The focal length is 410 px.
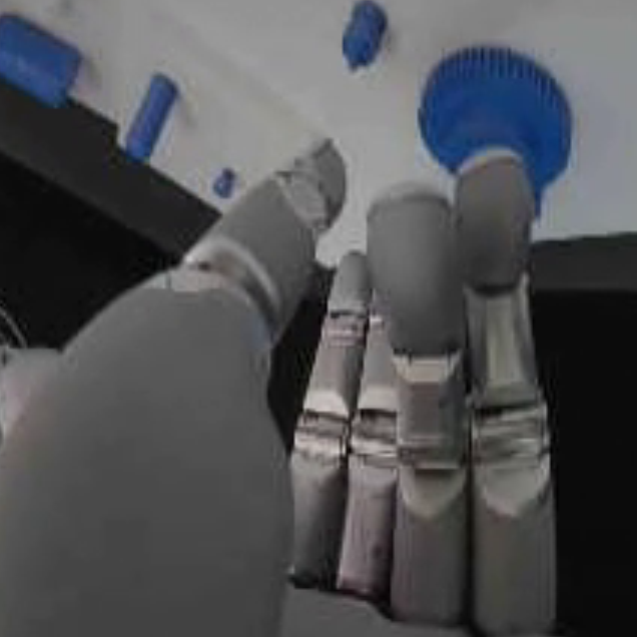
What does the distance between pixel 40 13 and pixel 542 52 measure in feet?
0.834

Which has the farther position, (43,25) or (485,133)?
(43,25)

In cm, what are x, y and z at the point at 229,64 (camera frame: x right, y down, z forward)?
(-4.1, -10.1, 18.5)

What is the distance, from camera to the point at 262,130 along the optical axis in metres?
0.225

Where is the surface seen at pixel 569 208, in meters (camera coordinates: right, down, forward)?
(0.122, -0.043, 0.178)

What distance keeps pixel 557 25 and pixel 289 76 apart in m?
0.117

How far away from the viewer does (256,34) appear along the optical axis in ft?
0.539

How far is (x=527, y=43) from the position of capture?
0.120 meters

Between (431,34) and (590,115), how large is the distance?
6.4 cm

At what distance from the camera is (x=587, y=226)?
0.179m

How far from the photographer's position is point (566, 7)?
102 millimetres

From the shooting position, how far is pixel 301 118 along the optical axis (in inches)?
8.14

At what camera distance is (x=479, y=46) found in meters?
0.129

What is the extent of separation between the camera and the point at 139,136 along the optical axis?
187 mm

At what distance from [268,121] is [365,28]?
96 mm

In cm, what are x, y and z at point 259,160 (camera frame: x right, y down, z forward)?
(-3.6, -8.1, 25.3)

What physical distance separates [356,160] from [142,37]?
0.419 ft

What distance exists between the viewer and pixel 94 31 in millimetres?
192

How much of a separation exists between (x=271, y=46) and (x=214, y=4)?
29 mm
